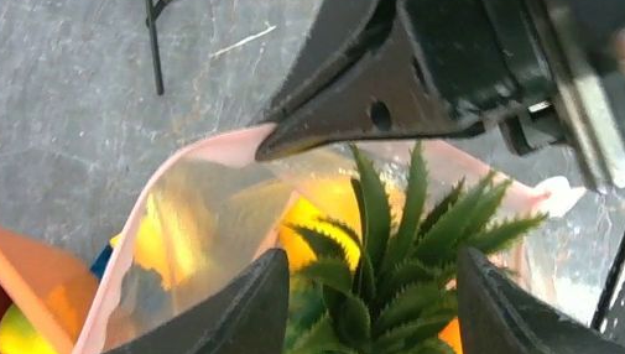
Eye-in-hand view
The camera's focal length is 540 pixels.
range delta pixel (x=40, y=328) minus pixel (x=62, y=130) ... -22.3 centimetres
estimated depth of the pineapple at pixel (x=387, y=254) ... 18.6 centimetres
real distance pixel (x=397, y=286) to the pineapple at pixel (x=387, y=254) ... 1.2 centimetres
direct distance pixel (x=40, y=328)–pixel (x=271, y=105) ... 21.9 centimetres
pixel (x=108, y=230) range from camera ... 49.5 centimetres
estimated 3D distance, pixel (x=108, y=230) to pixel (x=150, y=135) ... 9.3 centimetres
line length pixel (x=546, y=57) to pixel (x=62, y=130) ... 51.9 centimetres
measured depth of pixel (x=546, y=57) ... 8.6 centimetres
